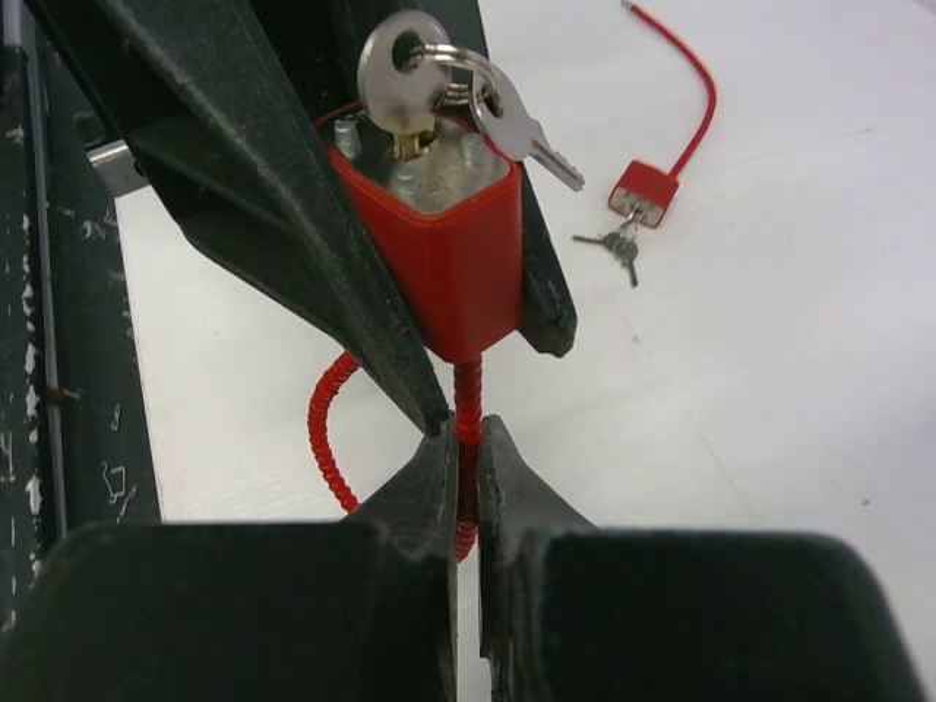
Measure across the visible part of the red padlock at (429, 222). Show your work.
Actual size ≈ 2.2 cm
Opposite edges: (378, 248), (519, 177)
Size in the image = √((519 − 378)² + (248 − 177)²) = 158 px
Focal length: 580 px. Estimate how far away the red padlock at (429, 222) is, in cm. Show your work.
Distance from the camera = focal length × actual size ÷ size in the image = 580 × 2.2 ÷ 158 = 8.1 cm
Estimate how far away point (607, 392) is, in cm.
28.2
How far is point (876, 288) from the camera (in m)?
0.333
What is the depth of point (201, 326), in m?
0.283
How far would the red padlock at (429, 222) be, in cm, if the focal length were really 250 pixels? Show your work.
Distance from the camera = focal length × actual size ÷ size in the image = 250 × 2.2 ÷ 158 = 3.5 cm
